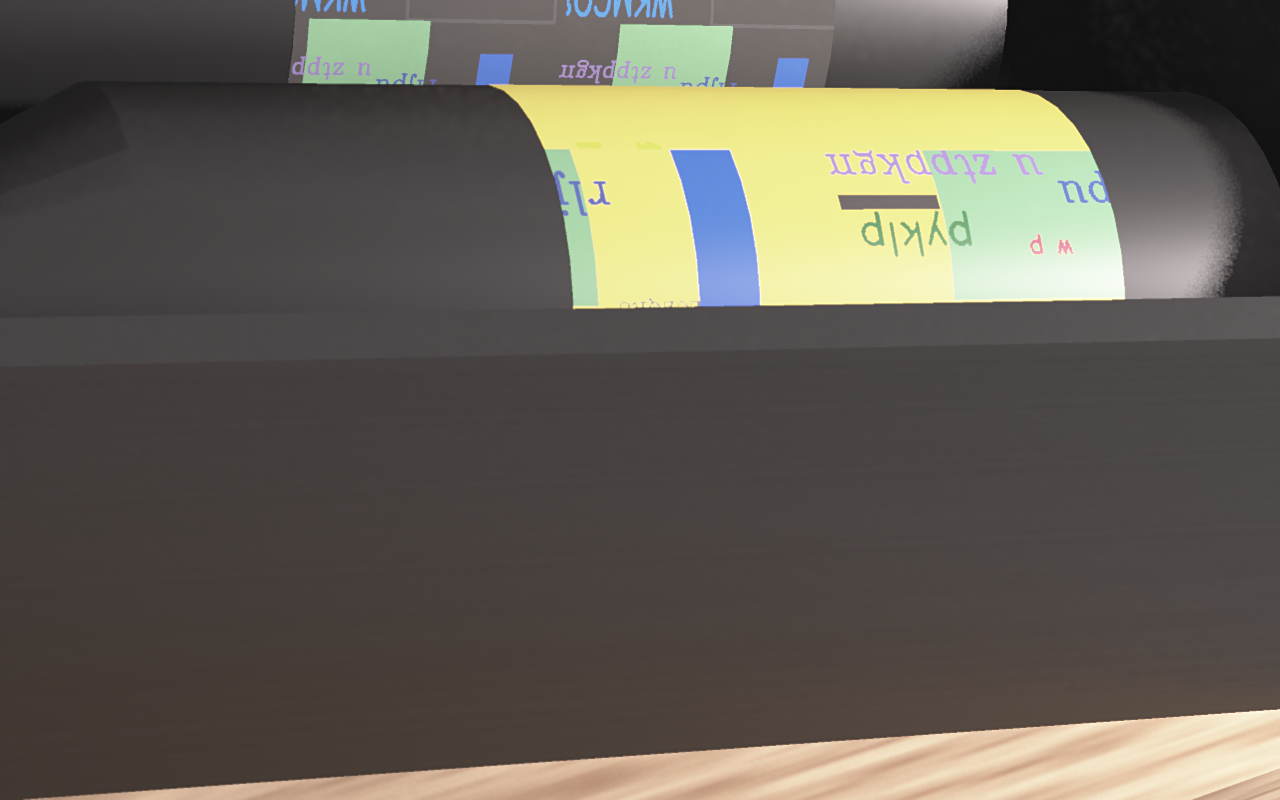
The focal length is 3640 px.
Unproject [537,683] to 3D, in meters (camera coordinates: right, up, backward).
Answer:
(-0.019, -0.052, -0.665)

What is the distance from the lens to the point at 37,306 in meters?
0.62

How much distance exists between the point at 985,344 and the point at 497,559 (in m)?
0.09

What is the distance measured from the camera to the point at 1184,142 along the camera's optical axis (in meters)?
0.72

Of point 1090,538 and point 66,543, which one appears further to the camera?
point 1090,538

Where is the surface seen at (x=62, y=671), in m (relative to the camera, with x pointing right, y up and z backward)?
(-0.098, -0.046, -0.619)

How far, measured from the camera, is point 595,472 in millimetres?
617

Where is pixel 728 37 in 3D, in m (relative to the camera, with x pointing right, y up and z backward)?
(0.018, 0.073, -0.730)

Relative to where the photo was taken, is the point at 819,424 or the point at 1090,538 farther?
the point at 1090,538

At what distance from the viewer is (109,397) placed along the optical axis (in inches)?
22.21

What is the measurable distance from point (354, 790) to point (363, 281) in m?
0.10

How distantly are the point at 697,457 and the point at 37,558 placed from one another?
113 millimetres

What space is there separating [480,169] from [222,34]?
6.6 cm

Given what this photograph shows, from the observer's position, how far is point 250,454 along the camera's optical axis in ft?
1.92

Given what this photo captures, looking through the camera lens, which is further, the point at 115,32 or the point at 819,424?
the point at 115,32

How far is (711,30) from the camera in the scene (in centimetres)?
72.8

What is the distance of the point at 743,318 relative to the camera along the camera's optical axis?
0.61 meters

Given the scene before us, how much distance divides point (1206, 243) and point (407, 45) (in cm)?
16.0

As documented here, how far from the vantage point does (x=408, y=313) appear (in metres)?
0.58

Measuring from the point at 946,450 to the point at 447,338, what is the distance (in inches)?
4.15

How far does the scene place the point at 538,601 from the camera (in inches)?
25.33
